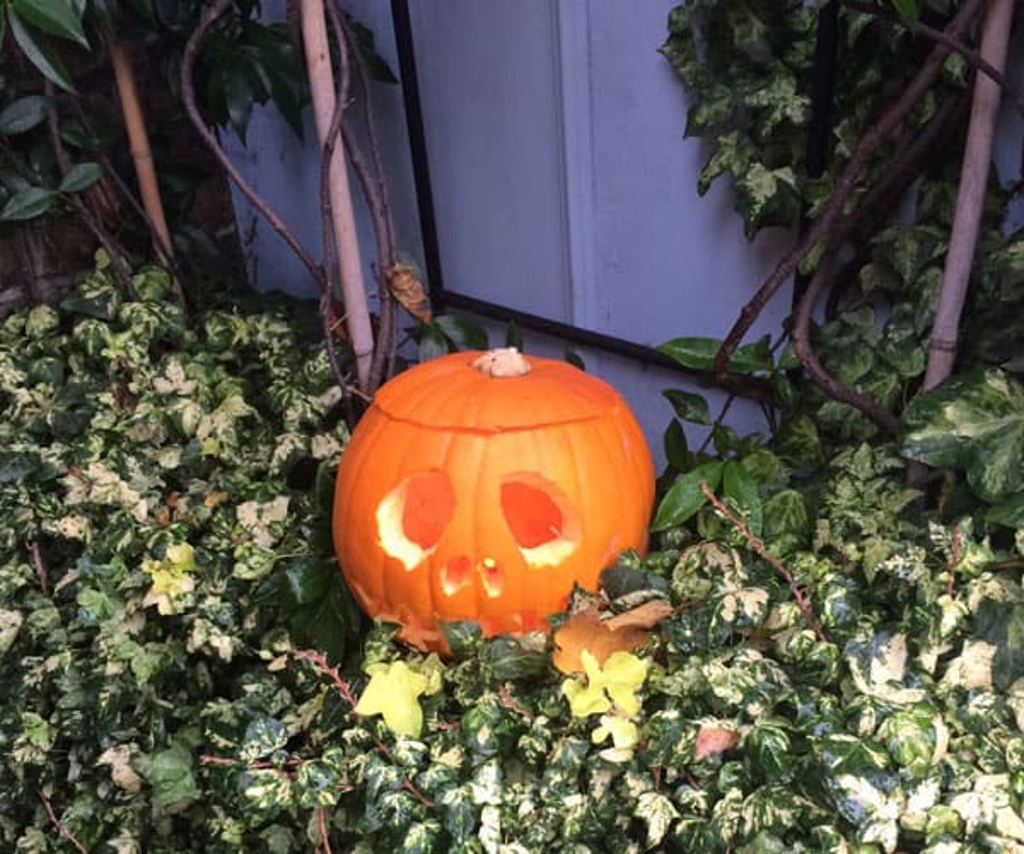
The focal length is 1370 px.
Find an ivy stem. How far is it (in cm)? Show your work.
Pixel: (767, 559)
Edges: (702, 480), (826, 643)
Apparent span = sqrt((826 - 702)^2 + (643 - 480)^2) = 205 px
Actual span: about 16.0 cm
Distance = focal length * actual span / apparent span = 1370 * 16.0 / 205 = 106.9 cm
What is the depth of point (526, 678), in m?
1.110
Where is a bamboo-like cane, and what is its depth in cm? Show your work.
Pixel: (142, 152)
Edges: (108, 33), (180, 296)
Apparent span = sqrt((180 - 108)^2 + (296 - 33)^2) = 273 px
Actual span: about 31.8 cm
Distance = focal length * actual span / apparent span = 1370 * 31.8 / 273 = 159.6 cm
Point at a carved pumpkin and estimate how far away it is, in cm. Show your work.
Pixel: (487, 492)
Edges: (340, 561), (637, 424)
Apparent span = sqrt((637 - 340)^2 + (561 - 424)^2) = 327 px
Actual span: about 26.6 cm
Distance = focal length * actual span / apparent span = 1370 * 26.6 / 327 = 111.4 cm
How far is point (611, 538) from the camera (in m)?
1.127
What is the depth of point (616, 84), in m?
1.433
